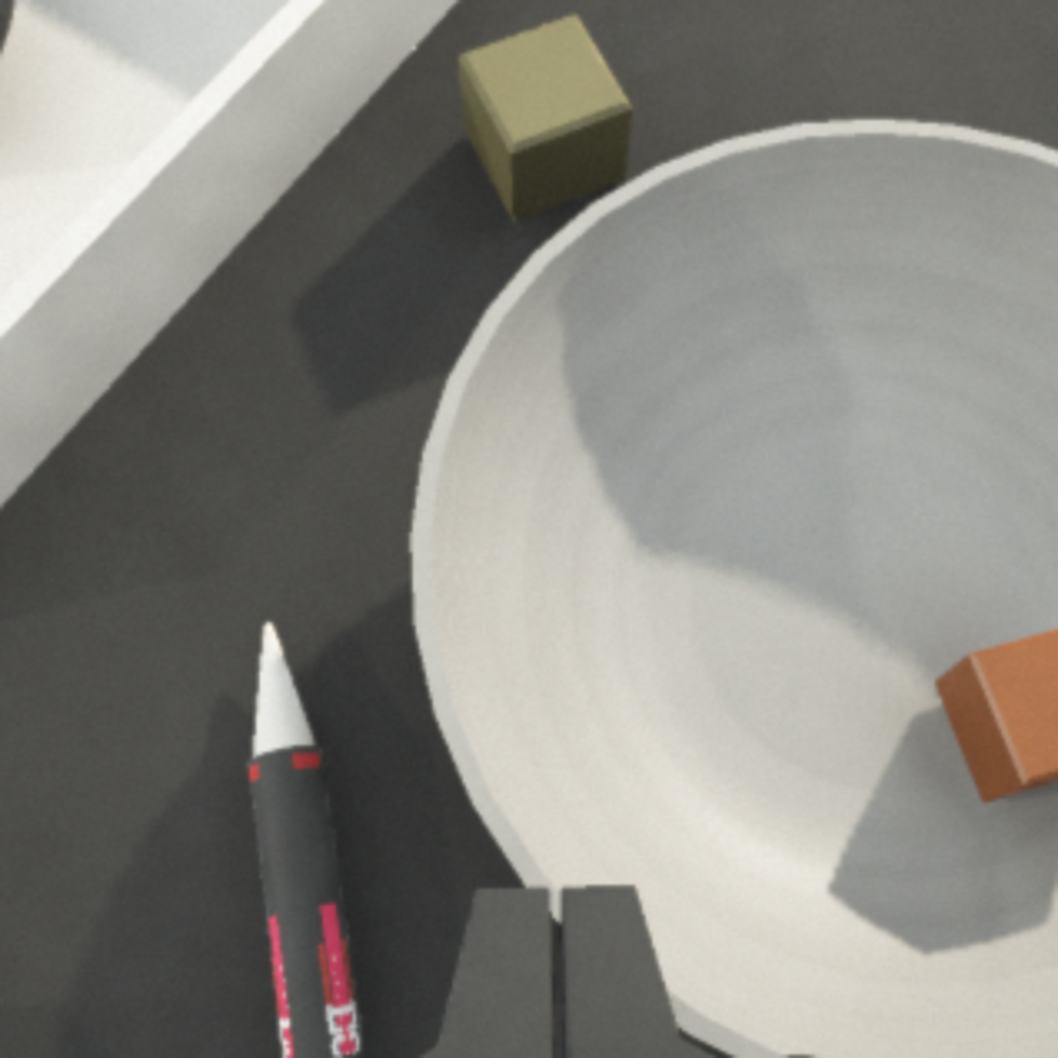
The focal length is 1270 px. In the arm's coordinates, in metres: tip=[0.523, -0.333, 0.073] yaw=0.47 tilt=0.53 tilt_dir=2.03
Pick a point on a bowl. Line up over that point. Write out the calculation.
Bowl: at (889, 504)
Where the gripper would land: (553, 973)
Error right in the image ≈ 0.067 m
Error up in the image ≈ 0.081 m
Image right, in the arm's axes = (cos(yaw), sin(yaw)) = (cos(0.47), sin(0.47)) = (0.892, 0.453)
Image up, in the arm's axes = (-sin(yaw), cos(yaw)) = (-0.453, 0.892)
Move = error right × image right + error up × image up = 0.067 × (0.892, 0.453) + 0.081 × (-0.453, 0.892) = (0.023, 0.103) m
Target = tip + move = (0.523, -0.333) + (0.023, 0.103) = (0.546, -0.230) m
Distance to move = √(0.023² + 0.103²) = 0.106 m
Lined up already (within 0.02 m)? 0.106 ≥ 0.02, so no
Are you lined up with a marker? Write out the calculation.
Marker: at (301, 883)
Where the gripper would land: (553, 973)
Error right in the image ≈ -0.041 m
Error up in the image ≈ 0.015 m
Image right, in the arm's axes = (cos(yaw), sin(yaw)) = (cos(0.47), sin(0.47)) = (0.892, 0.453)
Image up, in the arm's axes = (-sin(yaw), cos(yaw)) = (-0.453, 0.892)
Move = error right × image right + error up × image up = -0.041 × (0.892, 0.453) + 0.015 × (-0.453, 0.892) = (-0.043, -0.005) m
Target = tip + move = (0.523, -0.333) + (-0.043, -0.005) = (0.480, -0.338) m
Distance to move = √((-0.043)² + (-0.005)²) = 0.043 m
Lined up (within 0.02 m)? 0.043 ≥ 0.02, so no
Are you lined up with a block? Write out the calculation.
Block: at (1039, 710)
Where the gripper would land: (553, 973)
Error right in the image ≈ 0.079 m
Error up in the image ≈ 0.037 m
Image right, in the arm's axes = (cos(yaw), sin(yaw)) = (cos(0.47), sin(0.47)) = (0.892, 0.453)
Image up, in the arm's axes = (-sin(yaw), cos(yaw)) = (-0.453, 0.892)
Move = error right × image right + error up × image up = 0.079 × (0.892, 0.453) + 0.037 × (-0.453, 0.892) = (0.054, 0.069) m
Target = tip + move = (0.523, -0.333) + (0.054, 0.069) = (0.577, -0.264) m
Distance to move = √(0.054² + 0.069²) = 0.088 m
Lined up (within 0.02 m)? 0.088 ≥ 0.02, so no
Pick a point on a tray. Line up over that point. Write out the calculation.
Tray: at (68, 104)
Where the gripper would land: (553, 973)
Error right in the image ≈ -0.103 m
Error up in the image ≈ 0.180 m
Image right, in the arm's axes = (cos(yaw), sin(yaw)) = (cos(0.47), sin(0.47)) = (0.892, 0.453)
Image up, in the arm's axes = (-sin(yaw), cos(yaw)) = (-0.453, 0.892)
Move = error right × image right + error up × image up = -0.103 × (0.892, 0.453) + 0.180 × (-0.453, 0.892) = (-0.173, 0.114) m
Target = tip + move = (0.523, -0.333) + (-0.173, 0.114) = (0.350, -0.219) m
Distance to move = √((-0.173)² + 0.114²) = 0.207 m
Lined up already (within 0.02 m)? 0.207 ≥ 0.02, so no
